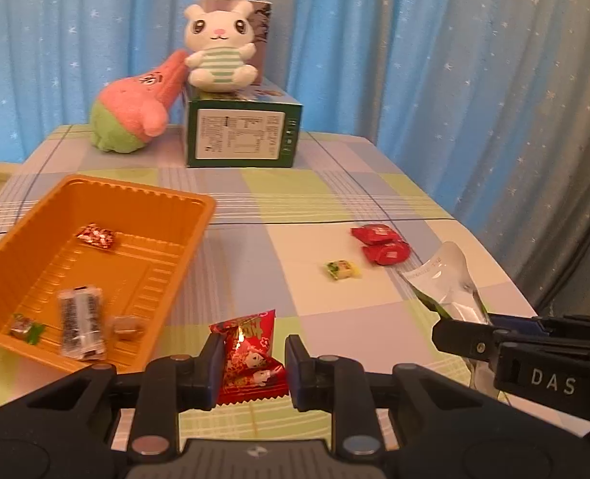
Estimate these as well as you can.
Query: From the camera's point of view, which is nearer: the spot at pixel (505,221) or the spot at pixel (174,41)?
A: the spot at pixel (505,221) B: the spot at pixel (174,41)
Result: B
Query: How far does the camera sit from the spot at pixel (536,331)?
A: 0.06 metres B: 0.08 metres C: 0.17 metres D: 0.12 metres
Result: C
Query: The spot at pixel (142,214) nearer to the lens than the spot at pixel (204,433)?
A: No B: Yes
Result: A
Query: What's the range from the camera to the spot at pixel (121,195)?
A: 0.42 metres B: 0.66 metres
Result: A
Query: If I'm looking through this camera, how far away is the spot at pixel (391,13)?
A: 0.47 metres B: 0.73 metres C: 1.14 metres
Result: B
